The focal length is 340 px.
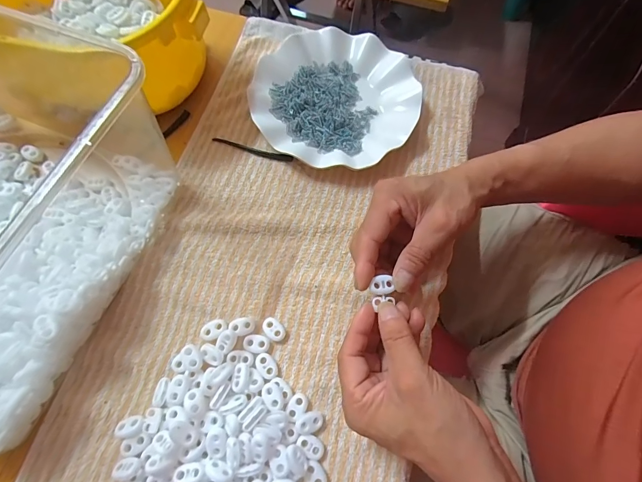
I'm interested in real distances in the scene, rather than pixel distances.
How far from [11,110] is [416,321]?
0.470 m

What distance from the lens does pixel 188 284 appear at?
32.6cm

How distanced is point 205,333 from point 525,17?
1.506 m

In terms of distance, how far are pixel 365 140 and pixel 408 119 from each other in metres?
0.052

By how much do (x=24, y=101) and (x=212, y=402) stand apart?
1.251 feet

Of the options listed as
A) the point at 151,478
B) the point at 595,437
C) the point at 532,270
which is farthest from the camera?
the point at 532,270

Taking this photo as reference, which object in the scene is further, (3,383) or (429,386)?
(3,383)

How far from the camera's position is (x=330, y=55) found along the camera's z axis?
1.338ft

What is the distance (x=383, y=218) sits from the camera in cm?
26.8

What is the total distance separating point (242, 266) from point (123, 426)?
155 mm

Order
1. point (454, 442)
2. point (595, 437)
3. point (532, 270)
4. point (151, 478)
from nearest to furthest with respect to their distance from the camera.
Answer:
point (454, 442) < point (595, 437) < point (151, 478) < point (532, 270)

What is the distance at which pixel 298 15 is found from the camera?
1.056 meters

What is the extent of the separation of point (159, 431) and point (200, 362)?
5.7 cm

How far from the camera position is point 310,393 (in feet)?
0.947

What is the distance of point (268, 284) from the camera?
0.325 meters

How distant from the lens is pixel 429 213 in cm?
26.5

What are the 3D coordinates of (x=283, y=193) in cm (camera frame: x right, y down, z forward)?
(-3.8, -4.9, 35.9)

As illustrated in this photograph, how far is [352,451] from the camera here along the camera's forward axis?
0.274 m

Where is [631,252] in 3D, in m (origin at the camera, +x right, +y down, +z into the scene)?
(0.371, 0.014, 0.389)

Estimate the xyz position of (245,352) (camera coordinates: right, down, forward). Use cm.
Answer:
(-6.3, 9.5, 29.8)

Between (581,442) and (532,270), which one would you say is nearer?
(581,442)

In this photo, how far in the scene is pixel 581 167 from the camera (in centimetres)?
29.5

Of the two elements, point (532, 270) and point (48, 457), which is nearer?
point (48, 457)
